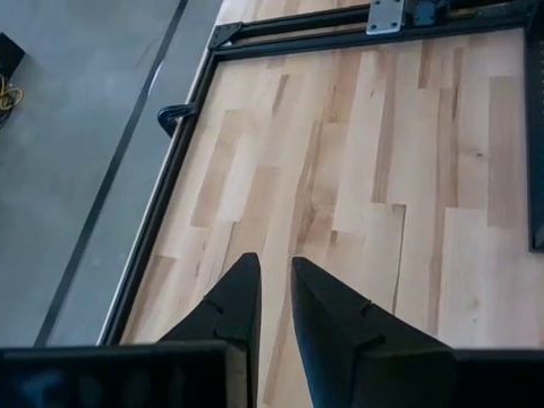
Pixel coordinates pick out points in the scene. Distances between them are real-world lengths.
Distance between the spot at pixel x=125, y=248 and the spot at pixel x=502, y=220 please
Roughly 1591 mm.
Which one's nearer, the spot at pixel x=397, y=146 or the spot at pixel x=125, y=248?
Should be the spot at pixel x=397, y=146.
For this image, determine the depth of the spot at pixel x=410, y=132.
The camera is 516 mm from the spot at pixel x=410, y=132.
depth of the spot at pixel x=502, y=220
432 mm or so.
